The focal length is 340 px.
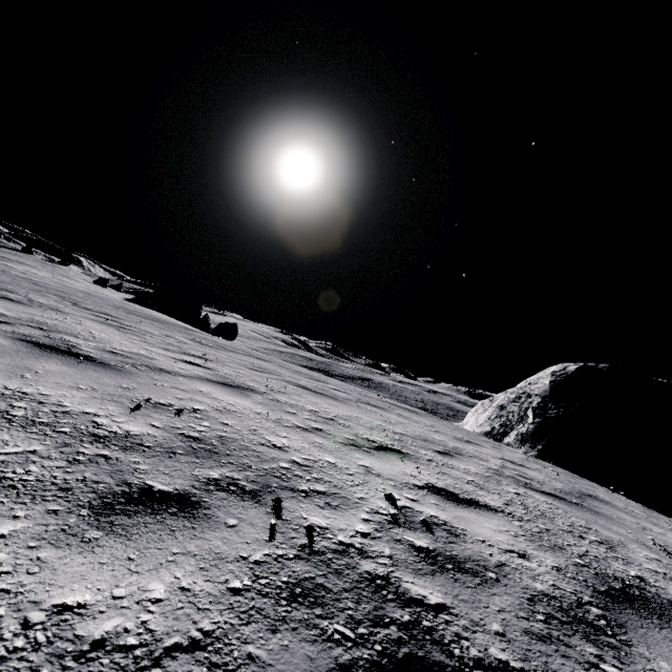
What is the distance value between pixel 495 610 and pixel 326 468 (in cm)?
129

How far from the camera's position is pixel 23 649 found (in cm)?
74

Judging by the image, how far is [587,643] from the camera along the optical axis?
1.39 m

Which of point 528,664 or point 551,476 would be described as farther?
point 551,476

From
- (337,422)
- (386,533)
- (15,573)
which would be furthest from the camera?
(337,422)

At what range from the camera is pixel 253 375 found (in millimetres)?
6199

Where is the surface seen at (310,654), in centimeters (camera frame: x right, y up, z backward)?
(-7, -89, -94)

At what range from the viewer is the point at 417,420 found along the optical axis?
7.75 metres

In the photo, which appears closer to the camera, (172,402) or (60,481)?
(60,481)

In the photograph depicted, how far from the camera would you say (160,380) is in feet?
11.3

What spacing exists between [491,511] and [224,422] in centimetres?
231

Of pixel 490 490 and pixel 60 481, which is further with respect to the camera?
pixel 490 490

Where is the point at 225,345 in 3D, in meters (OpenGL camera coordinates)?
(-3.54, -0.32, -10.73)

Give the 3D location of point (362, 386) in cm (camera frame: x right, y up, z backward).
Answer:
(542, -1032, -6806)

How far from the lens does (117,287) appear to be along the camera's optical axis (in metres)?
63.9

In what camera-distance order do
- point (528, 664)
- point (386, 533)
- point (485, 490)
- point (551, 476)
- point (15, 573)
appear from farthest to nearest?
point (551, 476) > point (485, 490) > point (386, 533) > point (528, 664) > point (15, 573)

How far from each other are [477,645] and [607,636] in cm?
82

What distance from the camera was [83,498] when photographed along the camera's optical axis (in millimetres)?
1299

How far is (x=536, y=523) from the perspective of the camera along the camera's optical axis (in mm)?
2828

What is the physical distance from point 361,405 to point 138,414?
5.11 meters

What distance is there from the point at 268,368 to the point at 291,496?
6.78 m

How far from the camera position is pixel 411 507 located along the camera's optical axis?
2242mm

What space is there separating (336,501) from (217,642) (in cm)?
112
